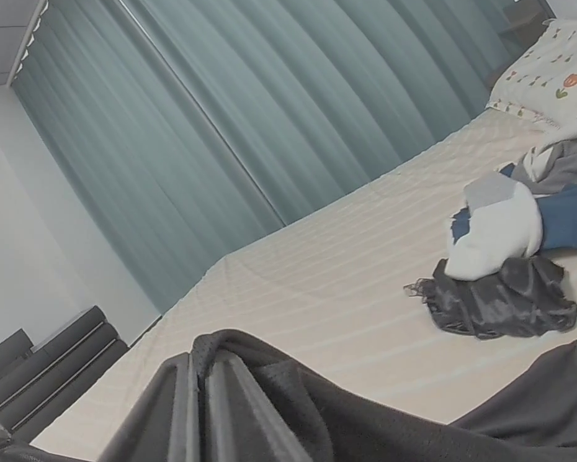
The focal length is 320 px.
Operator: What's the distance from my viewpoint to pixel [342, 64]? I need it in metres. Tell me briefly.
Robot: Pixel [342, 64] appears at a camera distance of 1.551 m.
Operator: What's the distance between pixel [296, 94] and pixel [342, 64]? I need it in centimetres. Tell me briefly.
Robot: Taking depth into account, pixel [296, 94] and pixel [342, 64] are 29.5 cm apart.
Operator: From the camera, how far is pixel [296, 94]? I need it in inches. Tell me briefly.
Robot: Pixel [296, 94] is at a depth of 66.2 in.
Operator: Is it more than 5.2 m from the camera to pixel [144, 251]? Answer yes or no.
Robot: No.
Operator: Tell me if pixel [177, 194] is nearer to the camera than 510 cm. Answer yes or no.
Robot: Yes.
